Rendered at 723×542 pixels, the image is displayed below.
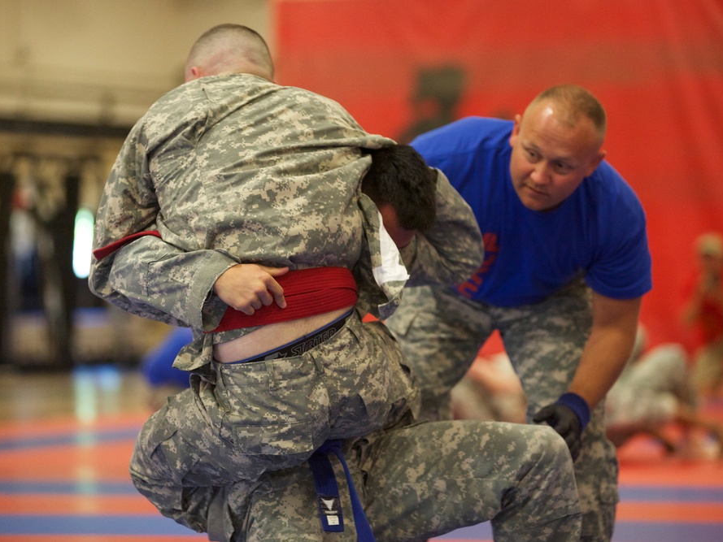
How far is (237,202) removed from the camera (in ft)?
12.1

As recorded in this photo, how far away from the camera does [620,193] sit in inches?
214

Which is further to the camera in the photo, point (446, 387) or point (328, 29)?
point (328, 29)

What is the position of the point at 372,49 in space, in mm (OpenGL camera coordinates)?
(108, 2099, -17453)

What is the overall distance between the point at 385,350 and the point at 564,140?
3.68ft

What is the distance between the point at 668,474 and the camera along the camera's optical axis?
9.67 m

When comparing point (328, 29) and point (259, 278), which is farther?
point (328, 29)

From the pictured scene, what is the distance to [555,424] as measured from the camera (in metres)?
4.87

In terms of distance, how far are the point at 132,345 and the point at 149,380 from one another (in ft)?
55.9

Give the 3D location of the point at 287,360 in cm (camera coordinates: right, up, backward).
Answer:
(-15, -18, -372)

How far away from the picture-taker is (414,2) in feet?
57.0

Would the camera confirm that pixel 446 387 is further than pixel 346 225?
Yes

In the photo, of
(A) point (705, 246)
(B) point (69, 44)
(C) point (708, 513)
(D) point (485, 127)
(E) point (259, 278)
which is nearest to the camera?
(E) point (259, 278)

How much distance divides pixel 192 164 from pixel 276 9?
45.5 ft

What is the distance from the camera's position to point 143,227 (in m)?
4.01

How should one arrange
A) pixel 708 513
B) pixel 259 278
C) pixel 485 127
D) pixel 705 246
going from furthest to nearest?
pixel 705 246
pixel 708 513
pixel 485 127
pixel 259 278

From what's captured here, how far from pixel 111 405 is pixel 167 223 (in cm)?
1356

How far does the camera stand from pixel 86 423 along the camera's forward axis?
49.1 ft

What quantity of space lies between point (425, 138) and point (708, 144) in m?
11.6

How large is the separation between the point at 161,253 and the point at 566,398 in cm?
169

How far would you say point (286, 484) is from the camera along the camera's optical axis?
13.3 feet

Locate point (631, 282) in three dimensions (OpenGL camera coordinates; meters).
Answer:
(0.80, -0.03, -5.44)

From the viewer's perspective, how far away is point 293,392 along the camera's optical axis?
3702 millimetres
